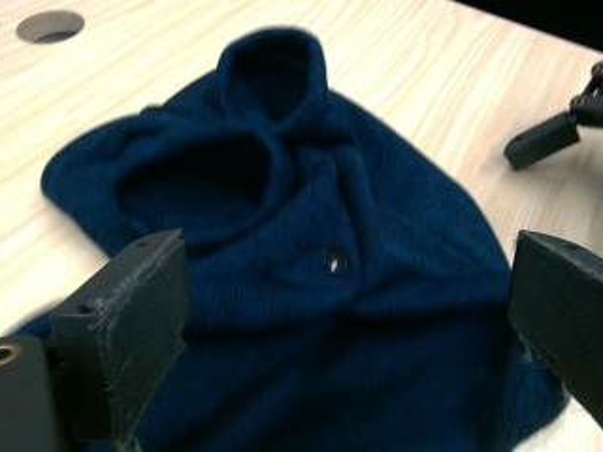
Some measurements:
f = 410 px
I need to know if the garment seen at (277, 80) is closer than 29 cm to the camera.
yep

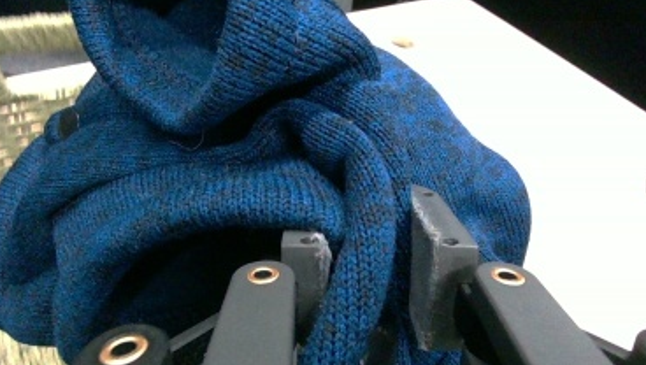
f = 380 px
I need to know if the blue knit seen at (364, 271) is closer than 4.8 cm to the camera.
nope

